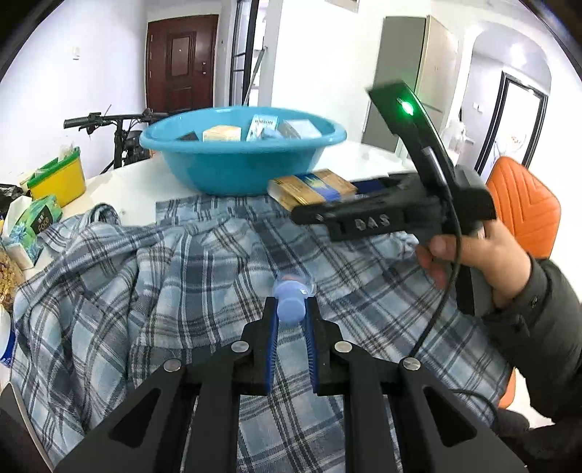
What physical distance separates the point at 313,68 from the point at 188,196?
1604 millimetres

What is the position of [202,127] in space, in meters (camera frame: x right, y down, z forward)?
(-0.191, -0.255, 0.408)

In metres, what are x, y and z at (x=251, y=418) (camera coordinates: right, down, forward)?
(-0.026, 0.115, 0.115)

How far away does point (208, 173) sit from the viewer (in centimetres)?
25.8

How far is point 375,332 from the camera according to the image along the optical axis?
0.575 feet

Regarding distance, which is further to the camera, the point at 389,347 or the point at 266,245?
the point at 266,245

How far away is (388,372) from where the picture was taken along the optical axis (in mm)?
63

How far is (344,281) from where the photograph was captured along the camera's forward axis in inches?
8.46

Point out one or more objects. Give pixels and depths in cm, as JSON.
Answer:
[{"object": "small pale-blue bottle", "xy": [290, 306], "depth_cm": 11.3}]

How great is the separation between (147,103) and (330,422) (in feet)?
14.14

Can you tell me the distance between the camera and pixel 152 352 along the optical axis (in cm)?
11.8

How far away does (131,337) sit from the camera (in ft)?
0.39

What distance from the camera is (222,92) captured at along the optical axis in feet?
8.81

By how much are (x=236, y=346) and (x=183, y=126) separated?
0.46 m

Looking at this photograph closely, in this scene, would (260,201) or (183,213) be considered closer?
(183,213)

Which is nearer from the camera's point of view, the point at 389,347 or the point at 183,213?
the point at 389,347

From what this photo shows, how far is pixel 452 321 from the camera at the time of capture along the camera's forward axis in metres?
0.18

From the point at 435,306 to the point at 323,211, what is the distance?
16.0 centimetres
